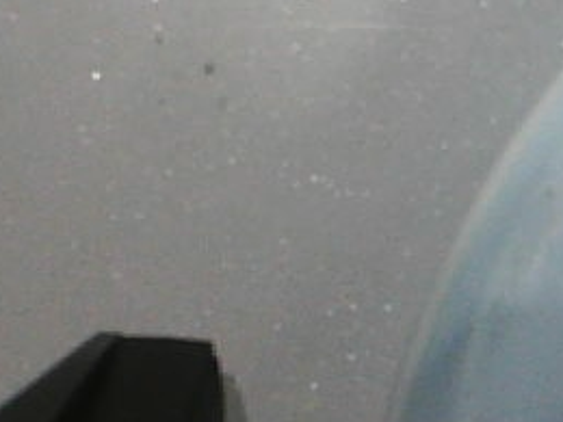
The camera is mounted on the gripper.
| the surface at x=105, y=159 depth | 12.8 cm |
| camera range to the surface at x=16, y=241 | 13.0 cm |
| closer one (the surface at x=269, y=169, the surface at x=115, y=399) | the surface at x=115, y=399 |
| measured depth of the surface at x=455, y=230 | 12.5 cm |
| distance from camera to the surface at x=273, y=338 | 12.9 cm |
